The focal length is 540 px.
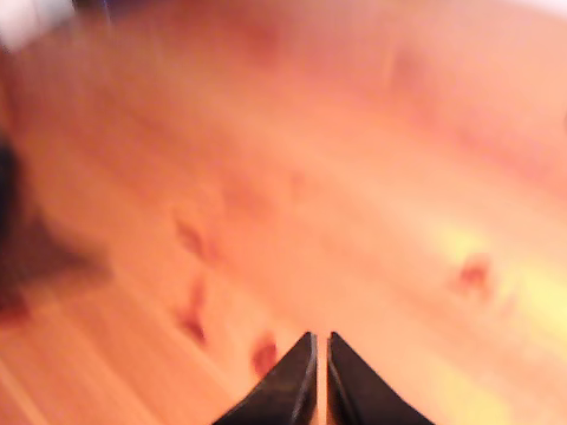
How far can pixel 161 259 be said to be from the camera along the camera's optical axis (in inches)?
15.34

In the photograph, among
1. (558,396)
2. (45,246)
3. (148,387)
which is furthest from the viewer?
(45,246)

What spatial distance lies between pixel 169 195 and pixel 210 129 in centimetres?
7.4

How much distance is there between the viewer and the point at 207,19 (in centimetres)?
56.0

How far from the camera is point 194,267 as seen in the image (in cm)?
38.1

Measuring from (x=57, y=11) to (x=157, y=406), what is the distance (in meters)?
0.474

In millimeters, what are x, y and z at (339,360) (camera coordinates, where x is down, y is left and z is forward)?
(31, -12, 111)

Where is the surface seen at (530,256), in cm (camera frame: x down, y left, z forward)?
(2.9, -16.2, 34.5)

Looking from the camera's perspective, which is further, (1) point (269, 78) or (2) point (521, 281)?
(1) point (269, 78)

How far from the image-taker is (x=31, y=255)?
410mm

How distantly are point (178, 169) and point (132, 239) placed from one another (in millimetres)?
71

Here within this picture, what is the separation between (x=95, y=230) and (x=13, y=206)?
0.080 m

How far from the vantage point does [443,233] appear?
1.200 ft

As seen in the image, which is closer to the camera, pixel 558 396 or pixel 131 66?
pixel 558 396

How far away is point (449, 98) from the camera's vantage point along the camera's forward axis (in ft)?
1.451

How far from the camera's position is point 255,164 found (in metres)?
0.431

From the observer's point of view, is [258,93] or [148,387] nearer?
[148,387]

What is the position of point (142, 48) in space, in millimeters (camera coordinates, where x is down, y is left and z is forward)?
(-161, 138, 545)

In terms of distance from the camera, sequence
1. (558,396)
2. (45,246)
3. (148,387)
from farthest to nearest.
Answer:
1. (45,246)
2. (148,387)
3. (558,396)

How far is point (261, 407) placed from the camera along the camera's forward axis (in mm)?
91

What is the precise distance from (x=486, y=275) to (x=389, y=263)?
0.205 feet

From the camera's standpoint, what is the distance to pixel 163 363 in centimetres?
34.1

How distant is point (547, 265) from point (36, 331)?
1.119 feet
